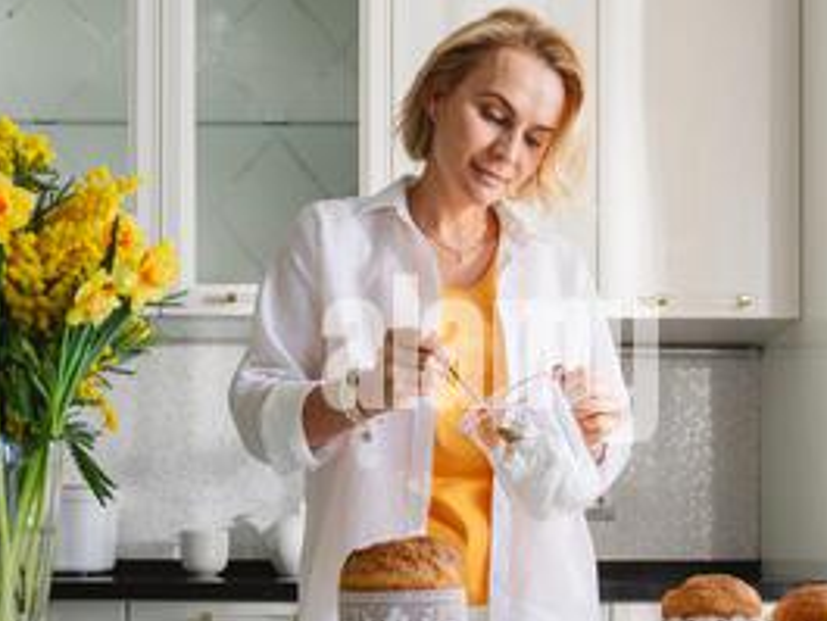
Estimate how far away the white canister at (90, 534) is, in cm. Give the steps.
Edges: (81, 483), (81, 574)
Physical size ≈ 17.9 cm
Size in the image = 574 - 483 = 91 px
Focal length ≈ 1770 px
Depth = focal length * physical size / size in the image = 1770 * 17.9 / 91 = 348.2 cm
